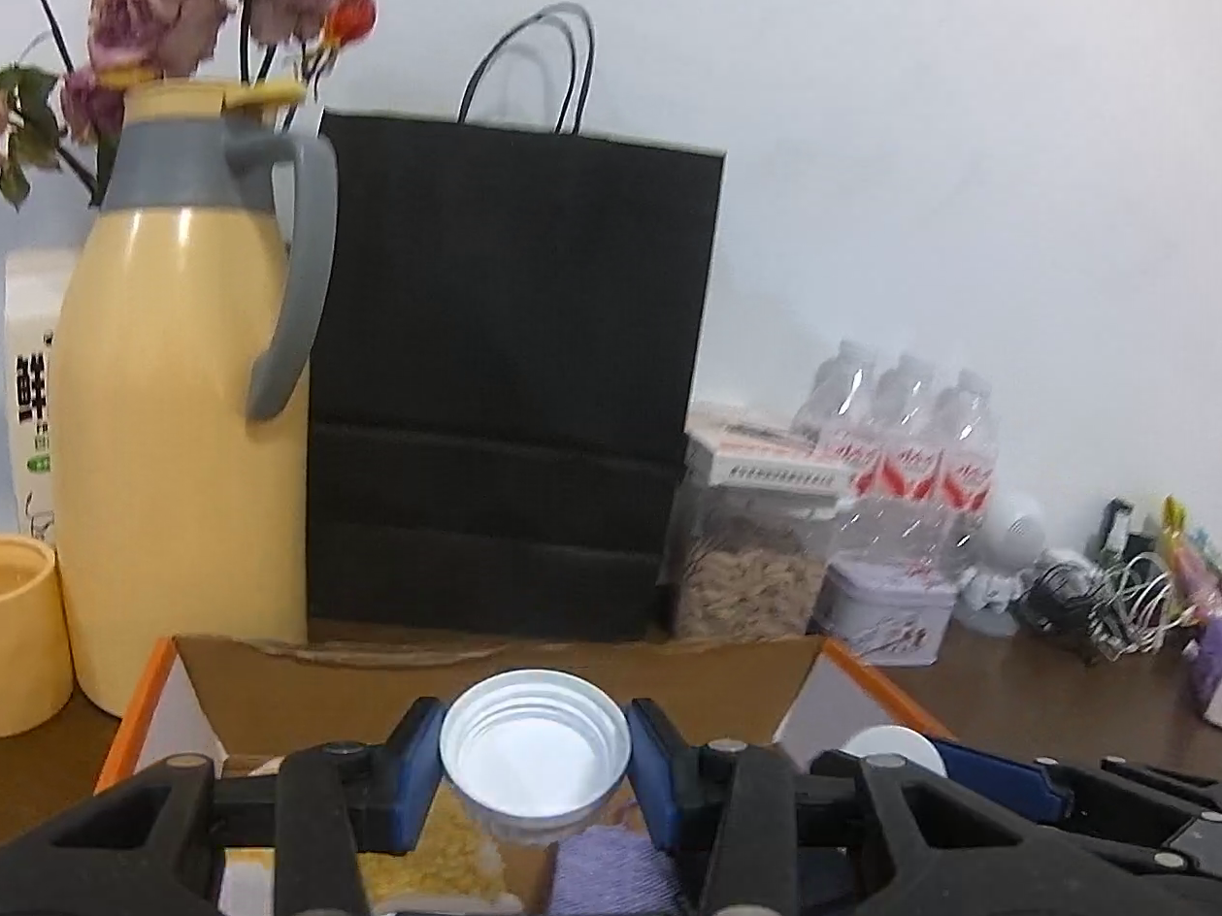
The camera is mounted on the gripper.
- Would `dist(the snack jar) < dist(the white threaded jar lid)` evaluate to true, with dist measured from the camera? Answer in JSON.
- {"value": "no"}
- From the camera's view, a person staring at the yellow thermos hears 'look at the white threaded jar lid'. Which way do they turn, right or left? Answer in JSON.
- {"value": "right"}
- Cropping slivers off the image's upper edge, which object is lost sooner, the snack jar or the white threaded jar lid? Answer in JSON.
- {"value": "the snack jar"}
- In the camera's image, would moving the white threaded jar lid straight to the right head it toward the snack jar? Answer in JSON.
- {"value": "yes"}
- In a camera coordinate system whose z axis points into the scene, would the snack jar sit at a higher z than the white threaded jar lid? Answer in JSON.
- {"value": "yes"}
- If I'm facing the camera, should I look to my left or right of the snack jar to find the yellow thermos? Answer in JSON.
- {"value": "right"}
